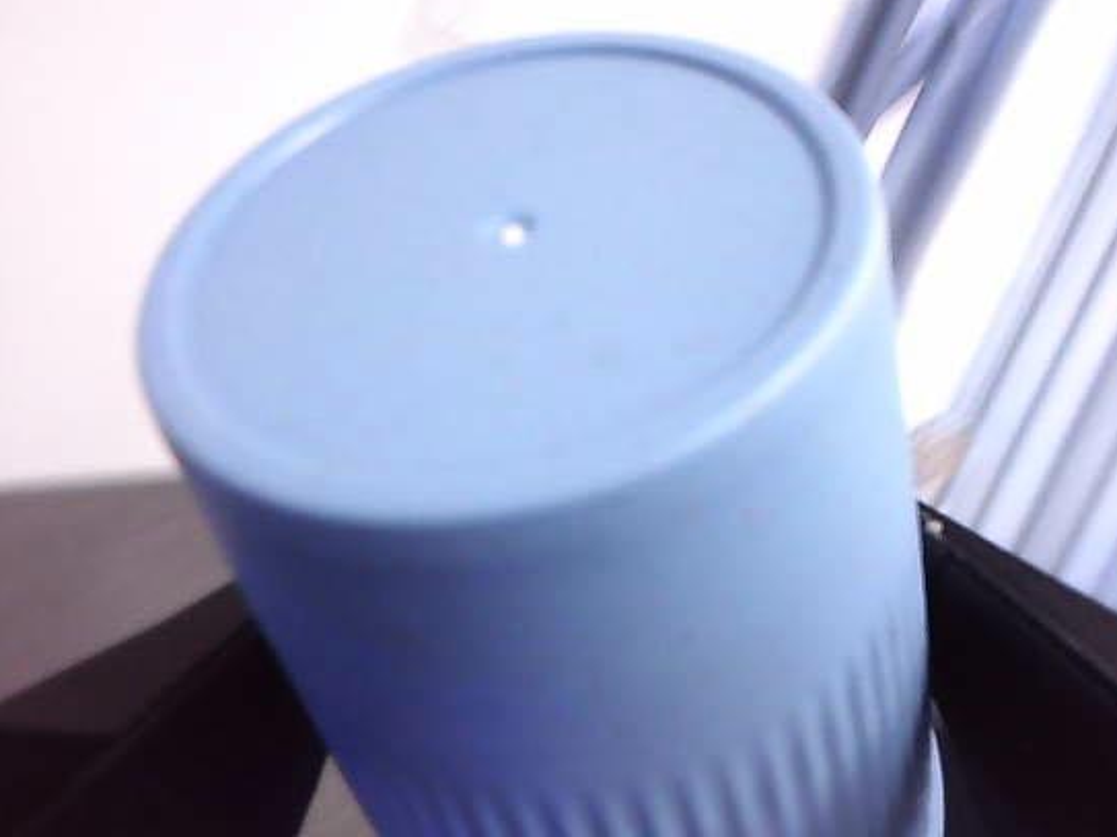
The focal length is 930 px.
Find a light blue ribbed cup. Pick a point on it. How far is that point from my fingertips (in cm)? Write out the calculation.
Where the fingertips would meet: at (636, 533), depth: about 13.3 cm
Light blue ribbed cup: at (519, 348), depth: about 7.0 cm
Forward = object depth - fingertip depth = 7.0 - 13.3 = -6.3 cm
Right of the fingertips: about -0.9 cm
Down from the fingertips: about -2.7 cm
Straight-line distance = sqrt(forward^2 + right^2 + down^2) = sqrt((-6.3)^2 + (-0.9)^2 + (-2.7)^2) = 6.9 cm
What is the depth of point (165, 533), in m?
0.792
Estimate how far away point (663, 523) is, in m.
0.065
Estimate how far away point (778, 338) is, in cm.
6.8
